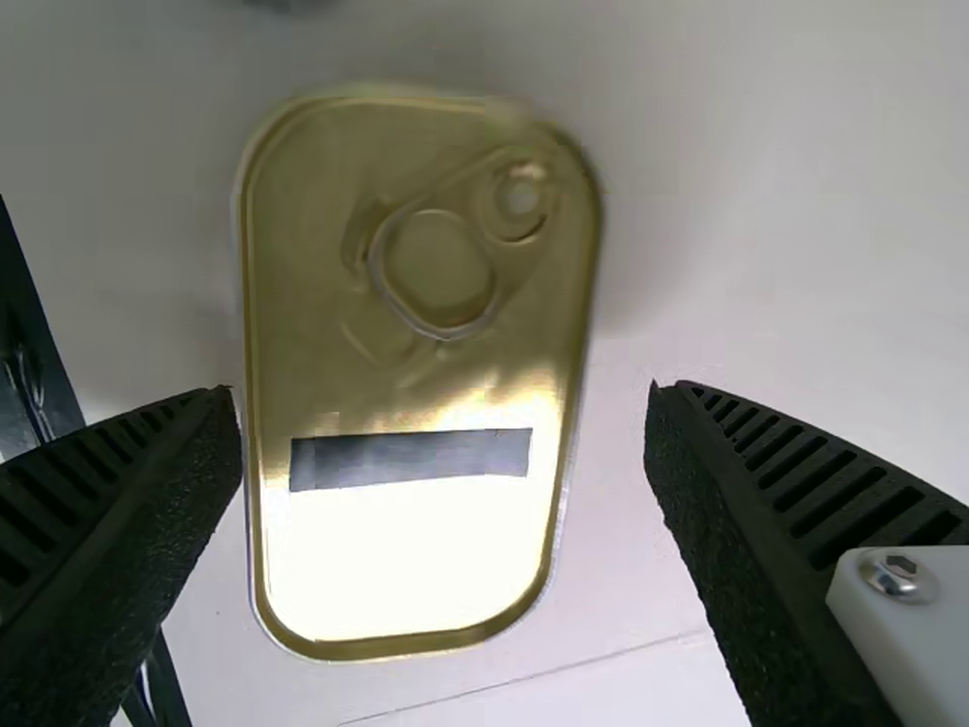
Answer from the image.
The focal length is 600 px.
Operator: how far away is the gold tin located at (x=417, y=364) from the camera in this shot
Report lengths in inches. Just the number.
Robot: 5.1
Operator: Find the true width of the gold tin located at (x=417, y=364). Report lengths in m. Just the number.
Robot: 0.082
